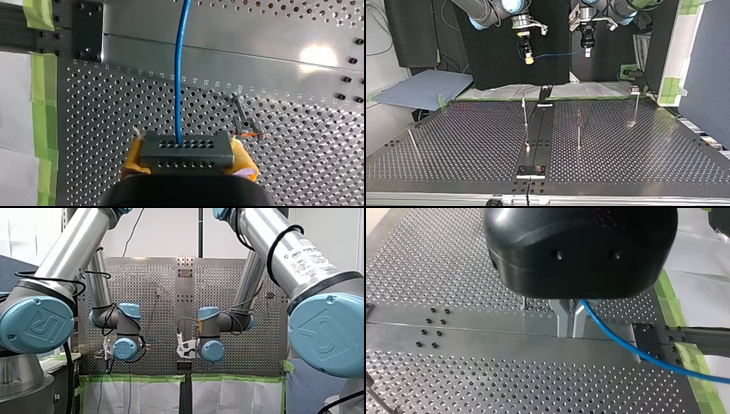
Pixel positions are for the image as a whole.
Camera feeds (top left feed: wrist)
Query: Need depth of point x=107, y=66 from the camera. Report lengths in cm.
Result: 46.4 cm
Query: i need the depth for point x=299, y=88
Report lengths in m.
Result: 0.439 m
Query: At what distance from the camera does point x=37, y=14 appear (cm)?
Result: 44.6 cm
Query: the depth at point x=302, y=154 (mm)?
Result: 472 mm
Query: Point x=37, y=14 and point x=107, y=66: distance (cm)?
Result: 14.4 cm
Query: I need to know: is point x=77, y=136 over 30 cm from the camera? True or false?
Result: True
